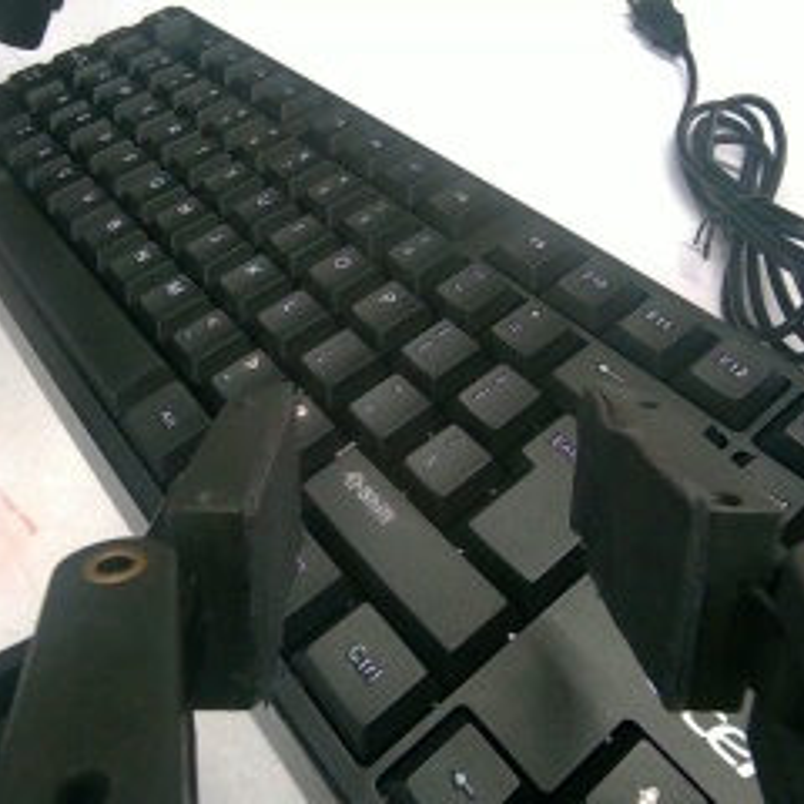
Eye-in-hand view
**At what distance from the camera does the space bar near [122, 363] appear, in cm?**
17.6 centimetres

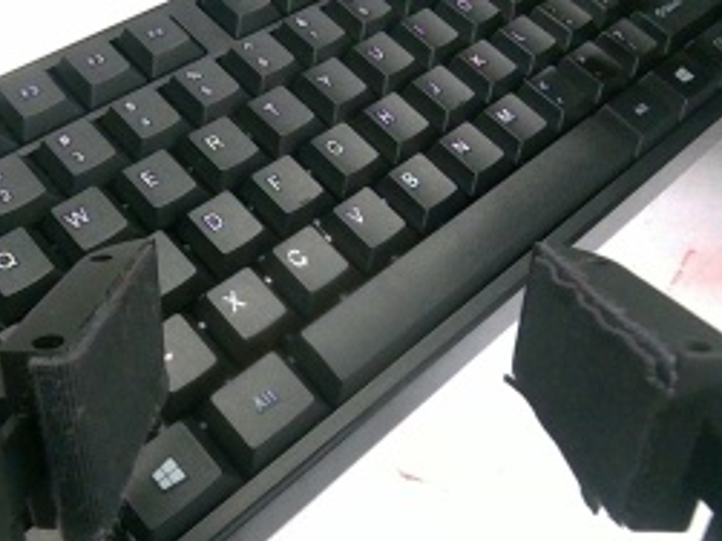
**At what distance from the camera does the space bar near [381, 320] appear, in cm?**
13.8 centimetres

